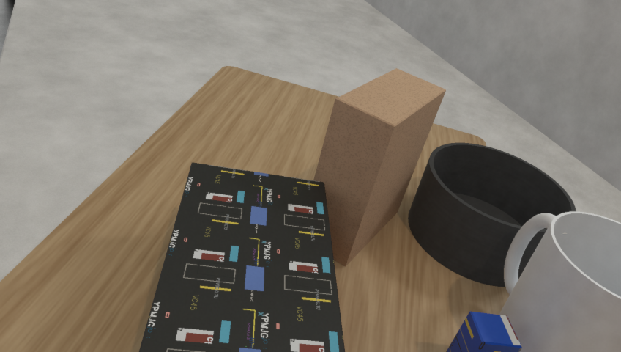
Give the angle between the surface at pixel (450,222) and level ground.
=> approximately 88 deg
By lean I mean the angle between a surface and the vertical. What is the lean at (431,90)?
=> approximately 90 deg
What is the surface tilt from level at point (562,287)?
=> approximately 89 deg
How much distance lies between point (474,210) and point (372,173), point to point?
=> approximately 9 centimeters
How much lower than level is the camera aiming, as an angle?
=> approximately 33 deg
